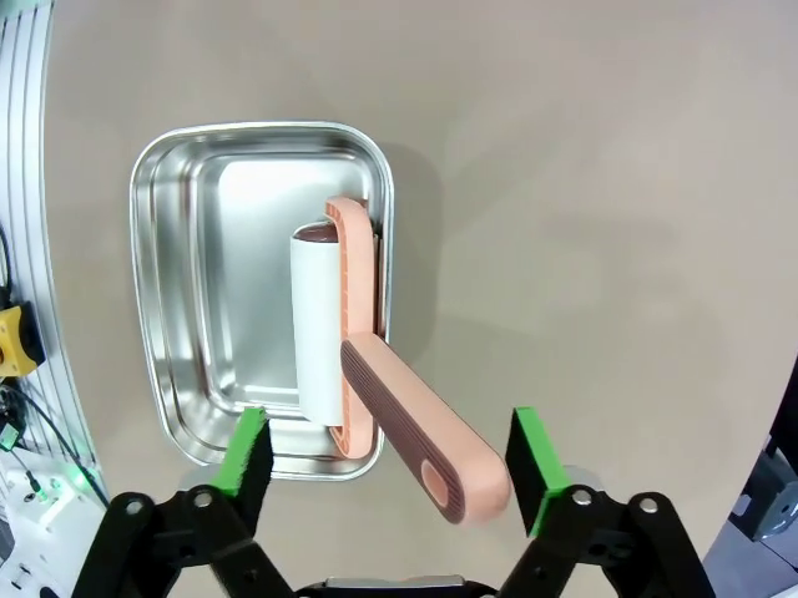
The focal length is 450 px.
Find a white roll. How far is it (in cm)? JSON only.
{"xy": [314, 258], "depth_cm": 20.6}
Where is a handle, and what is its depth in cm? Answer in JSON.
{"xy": [461, 472], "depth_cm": 12.5}
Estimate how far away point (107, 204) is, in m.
0.245
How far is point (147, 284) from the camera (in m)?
0.207
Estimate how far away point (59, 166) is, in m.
0.234
